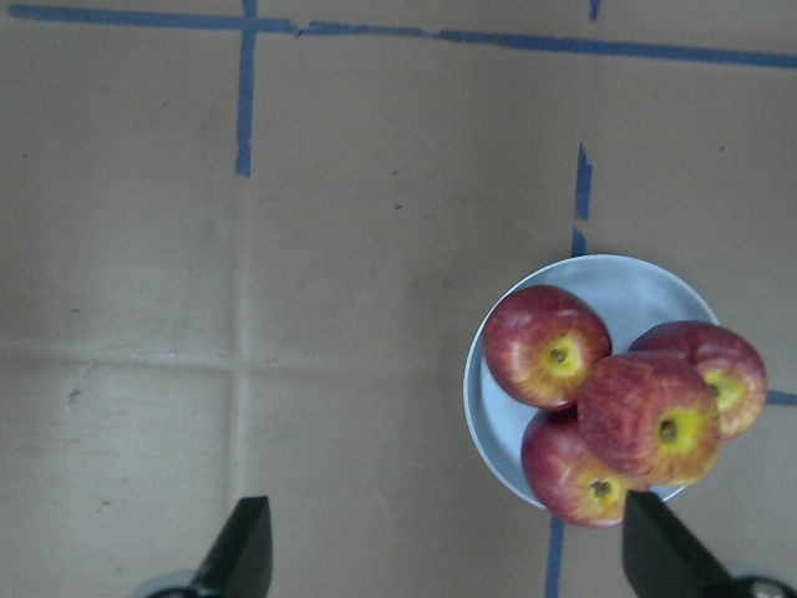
In gripper-forward terms, how far away is the plate located at 631,293 from the tips, in cm?
24.2 centimeters.
Does the plate located at 631,293 appear on the left or right relative to the tool tip?
Right.
